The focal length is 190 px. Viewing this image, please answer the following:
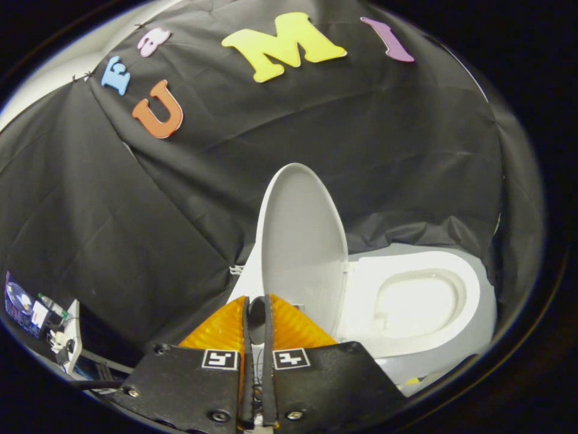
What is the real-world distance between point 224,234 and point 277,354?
1263 millimetres

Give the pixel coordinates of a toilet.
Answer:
[411, 301]

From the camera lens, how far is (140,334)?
0.674 metres

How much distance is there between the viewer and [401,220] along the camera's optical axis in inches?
41.99

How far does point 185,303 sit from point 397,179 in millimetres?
1472

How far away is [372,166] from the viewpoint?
867 millimetres

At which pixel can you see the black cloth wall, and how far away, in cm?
[110,229], 76.1 cm

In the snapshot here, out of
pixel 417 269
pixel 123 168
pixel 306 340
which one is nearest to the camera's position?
pixel 306 340

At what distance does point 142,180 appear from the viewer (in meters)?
0.967

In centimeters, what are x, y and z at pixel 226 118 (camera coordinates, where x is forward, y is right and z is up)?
(78.7, -28.3, 55.1)

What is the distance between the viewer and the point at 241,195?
1.110 m

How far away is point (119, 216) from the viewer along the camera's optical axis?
2.713 feet

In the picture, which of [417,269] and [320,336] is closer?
[320,336]

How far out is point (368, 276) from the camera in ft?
1.639

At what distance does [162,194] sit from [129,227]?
13.17 inches

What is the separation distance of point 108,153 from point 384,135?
162.5 cm

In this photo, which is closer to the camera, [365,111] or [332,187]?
[365,111]

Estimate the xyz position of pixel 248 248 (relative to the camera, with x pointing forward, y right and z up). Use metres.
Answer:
(1.300, -0.276, -0.250)

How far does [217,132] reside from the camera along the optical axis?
0.847 m
